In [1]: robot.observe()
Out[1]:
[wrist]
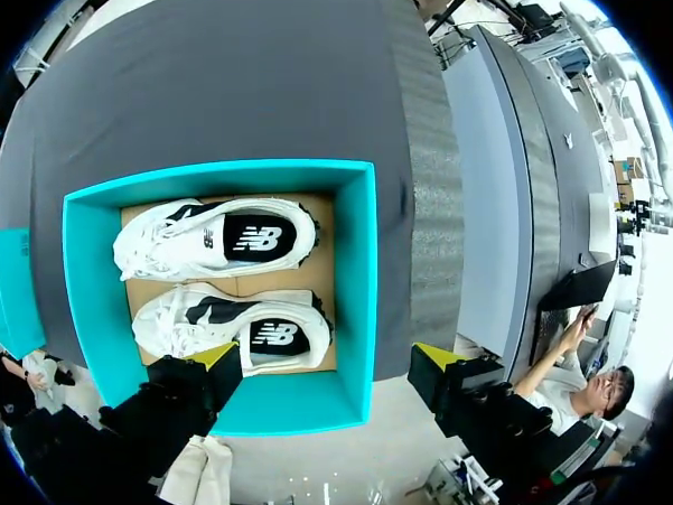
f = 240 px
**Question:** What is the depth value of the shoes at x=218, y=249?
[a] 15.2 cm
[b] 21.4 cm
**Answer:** [b]

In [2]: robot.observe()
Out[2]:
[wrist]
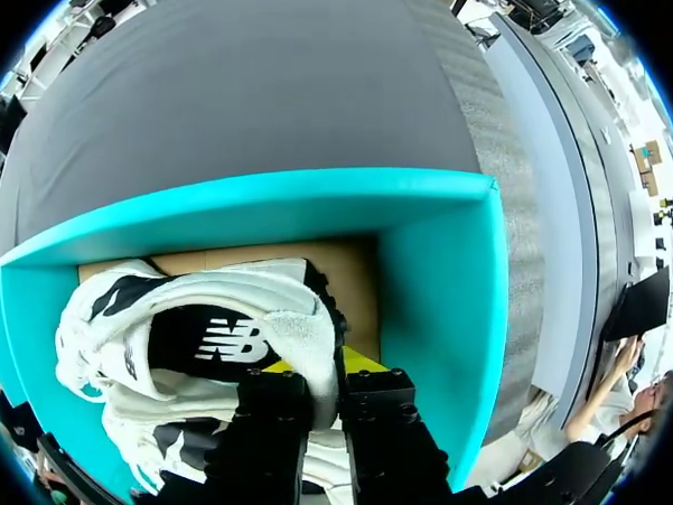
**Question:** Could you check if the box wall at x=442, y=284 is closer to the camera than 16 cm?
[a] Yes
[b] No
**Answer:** [a]

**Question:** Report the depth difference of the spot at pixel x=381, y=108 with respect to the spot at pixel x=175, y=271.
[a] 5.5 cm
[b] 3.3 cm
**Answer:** [b]

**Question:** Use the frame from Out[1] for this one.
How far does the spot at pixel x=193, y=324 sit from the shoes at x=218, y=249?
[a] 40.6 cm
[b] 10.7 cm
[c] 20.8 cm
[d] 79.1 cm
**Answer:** [b]

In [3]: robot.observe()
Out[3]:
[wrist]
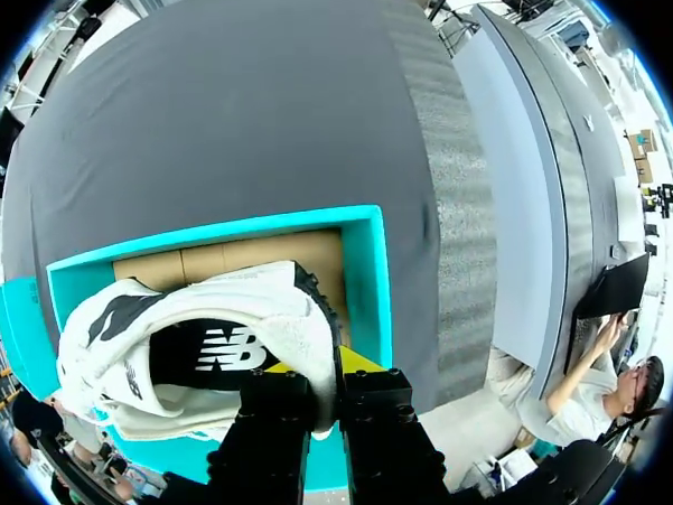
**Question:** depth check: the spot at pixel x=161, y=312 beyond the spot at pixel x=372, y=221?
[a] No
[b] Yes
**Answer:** [a]

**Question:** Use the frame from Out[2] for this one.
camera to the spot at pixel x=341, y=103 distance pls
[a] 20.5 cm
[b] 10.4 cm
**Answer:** [a]

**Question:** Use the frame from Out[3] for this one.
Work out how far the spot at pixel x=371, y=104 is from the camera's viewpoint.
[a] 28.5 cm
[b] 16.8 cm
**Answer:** [a]

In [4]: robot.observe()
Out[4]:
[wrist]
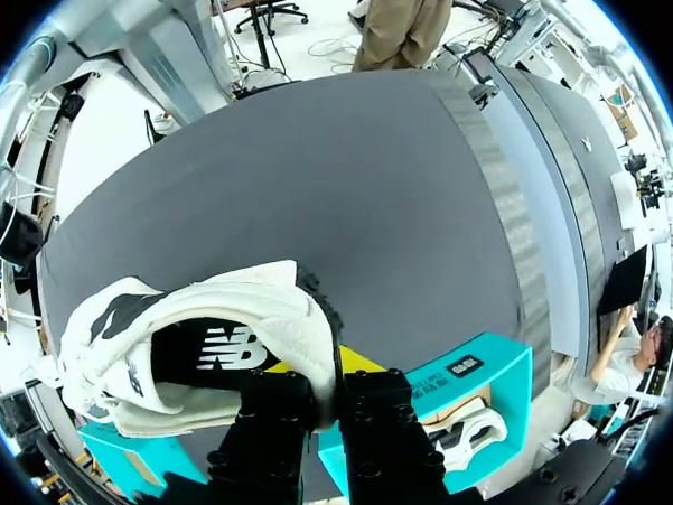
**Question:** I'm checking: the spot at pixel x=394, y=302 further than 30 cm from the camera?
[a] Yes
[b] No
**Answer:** [a]

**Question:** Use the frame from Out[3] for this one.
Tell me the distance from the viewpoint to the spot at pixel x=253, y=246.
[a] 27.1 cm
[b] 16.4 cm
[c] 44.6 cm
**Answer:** [a]

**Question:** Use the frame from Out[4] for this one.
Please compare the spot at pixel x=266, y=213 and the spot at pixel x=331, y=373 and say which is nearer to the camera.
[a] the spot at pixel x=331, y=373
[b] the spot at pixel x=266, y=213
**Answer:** [a]

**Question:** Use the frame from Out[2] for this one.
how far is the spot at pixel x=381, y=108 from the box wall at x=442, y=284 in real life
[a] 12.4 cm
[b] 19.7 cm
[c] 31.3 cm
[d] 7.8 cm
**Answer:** [b]

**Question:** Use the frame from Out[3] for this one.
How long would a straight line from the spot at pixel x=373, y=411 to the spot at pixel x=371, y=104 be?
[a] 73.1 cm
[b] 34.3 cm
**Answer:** [b]

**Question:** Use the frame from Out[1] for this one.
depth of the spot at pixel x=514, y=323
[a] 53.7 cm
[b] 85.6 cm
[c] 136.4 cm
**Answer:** [a]

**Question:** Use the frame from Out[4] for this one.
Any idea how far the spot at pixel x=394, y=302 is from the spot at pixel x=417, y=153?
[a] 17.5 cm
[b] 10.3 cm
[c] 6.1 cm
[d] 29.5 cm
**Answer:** [d]

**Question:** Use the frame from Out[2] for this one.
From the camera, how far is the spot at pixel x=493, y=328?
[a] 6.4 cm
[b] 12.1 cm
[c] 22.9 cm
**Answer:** [a]

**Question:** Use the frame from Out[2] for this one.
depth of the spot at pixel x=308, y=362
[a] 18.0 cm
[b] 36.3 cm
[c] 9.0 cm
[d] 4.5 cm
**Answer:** [c]

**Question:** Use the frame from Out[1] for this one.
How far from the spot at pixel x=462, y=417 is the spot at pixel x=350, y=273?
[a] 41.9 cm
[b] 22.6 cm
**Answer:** [b]

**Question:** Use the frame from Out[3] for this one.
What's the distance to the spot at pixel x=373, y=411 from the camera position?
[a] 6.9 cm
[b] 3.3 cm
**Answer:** [a]

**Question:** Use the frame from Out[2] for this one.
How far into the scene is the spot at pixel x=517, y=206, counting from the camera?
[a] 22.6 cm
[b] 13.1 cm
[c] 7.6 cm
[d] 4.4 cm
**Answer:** [a]

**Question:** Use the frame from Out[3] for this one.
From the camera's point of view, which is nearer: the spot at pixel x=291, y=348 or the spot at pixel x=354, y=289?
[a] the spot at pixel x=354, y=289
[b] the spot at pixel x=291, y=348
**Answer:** [b]

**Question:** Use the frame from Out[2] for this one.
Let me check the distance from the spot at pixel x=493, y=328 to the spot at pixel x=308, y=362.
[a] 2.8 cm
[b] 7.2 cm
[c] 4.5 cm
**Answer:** [b]

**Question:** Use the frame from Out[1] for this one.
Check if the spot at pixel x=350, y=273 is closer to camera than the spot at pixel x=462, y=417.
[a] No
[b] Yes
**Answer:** [a]

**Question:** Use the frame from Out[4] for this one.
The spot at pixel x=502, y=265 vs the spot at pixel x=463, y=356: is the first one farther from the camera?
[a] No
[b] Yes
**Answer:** [b]

